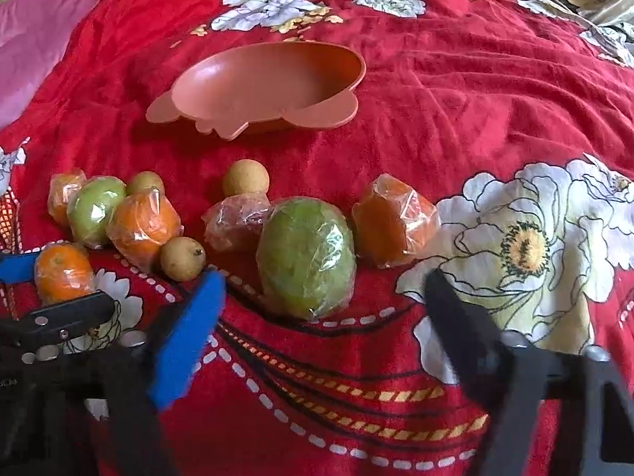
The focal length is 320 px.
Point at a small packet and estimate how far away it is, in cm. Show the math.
Location: (234, 222)
Edges: (236, 195), (238, 252)
Apparent span = √((238 − 236)² + (252 − 195)²) = 57 px
Real span ≈ 2.8 cm
Distance = focal length × real span / apparent span = 320 × 2.8 / 57 = 15.7 cm
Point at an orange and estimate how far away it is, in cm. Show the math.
Location: (394, 222)
Edges: (364, 258), (416, 192)
Apparent span = √((416 − 364)² + (258 − 192)²) = 84 px
Real span ≈ 3.8 cm
Distance = focal length × real span / apparent span = 320 × 3.8 / 84 = 14.5 cm
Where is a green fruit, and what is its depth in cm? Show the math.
Location: (304, 256)
Edges: (298, 197), (313, 319)
Apparent span = √((313 − 298)² + (319 − 197)²) = 123 px
Real span ≈ 5.1 cm
Distance = focal length × real span / apparent span = 320 × 5.1 / 123 = 13.3 cm
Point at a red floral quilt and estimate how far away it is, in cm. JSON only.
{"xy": [593, 220], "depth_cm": 12.7}
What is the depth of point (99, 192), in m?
0.160
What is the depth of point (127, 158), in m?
0.212
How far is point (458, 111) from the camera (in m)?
0.196
